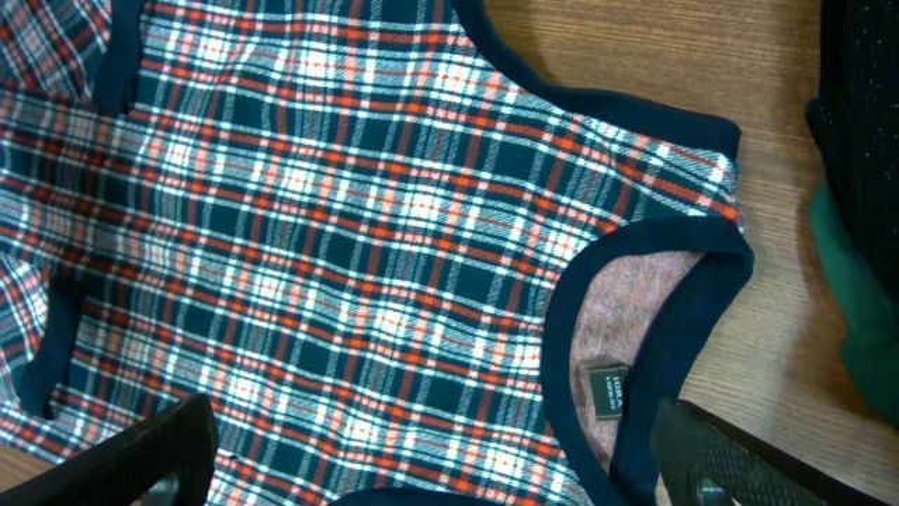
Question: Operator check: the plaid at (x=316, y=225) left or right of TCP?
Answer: Left.

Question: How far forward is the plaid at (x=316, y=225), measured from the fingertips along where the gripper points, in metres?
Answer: 0.198 m.

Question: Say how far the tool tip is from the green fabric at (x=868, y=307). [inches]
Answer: 9.9 in.

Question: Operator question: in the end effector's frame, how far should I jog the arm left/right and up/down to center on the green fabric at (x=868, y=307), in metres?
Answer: 0.214 m right / 0.049 m down.

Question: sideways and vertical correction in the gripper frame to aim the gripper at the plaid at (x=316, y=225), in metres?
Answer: 0.083 m left / 0.034 m down.

